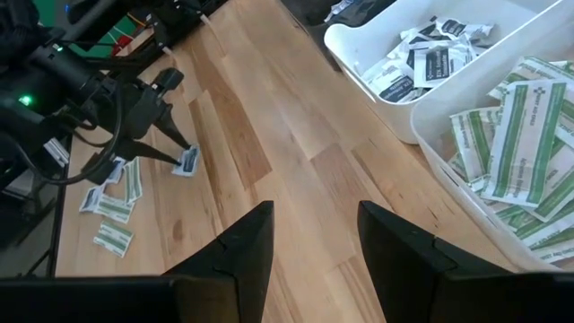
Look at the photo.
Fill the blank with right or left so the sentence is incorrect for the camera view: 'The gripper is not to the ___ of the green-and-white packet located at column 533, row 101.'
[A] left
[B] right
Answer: A
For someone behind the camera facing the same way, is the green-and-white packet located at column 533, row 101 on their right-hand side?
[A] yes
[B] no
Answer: A
